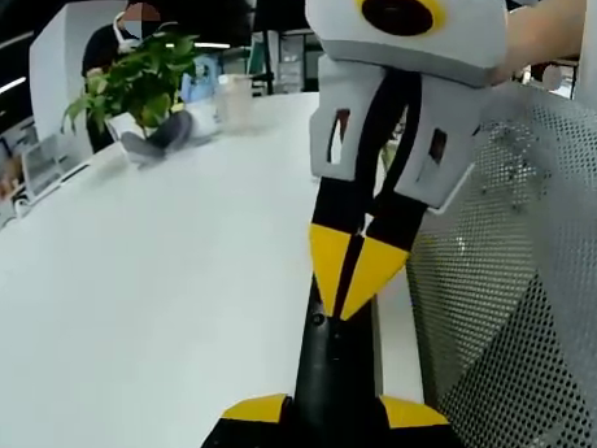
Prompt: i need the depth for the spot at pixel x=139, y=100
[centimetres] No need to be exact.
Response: 51 cm, roughly.

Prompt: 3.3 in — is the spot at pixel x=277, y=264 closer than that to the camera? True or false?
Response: False.

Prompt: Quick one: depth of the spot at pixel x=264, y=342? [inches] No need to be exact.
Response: 6 in.

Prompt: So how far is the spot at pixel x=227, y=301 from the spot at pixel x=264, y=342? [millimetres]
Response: About 44 mm apart.

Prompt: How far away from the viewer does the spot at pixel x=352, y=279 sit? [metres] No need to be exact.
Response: Depth: 0.12 m.

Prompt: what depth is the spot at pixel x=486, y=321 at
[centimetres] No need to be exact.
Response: Around 13 cm.

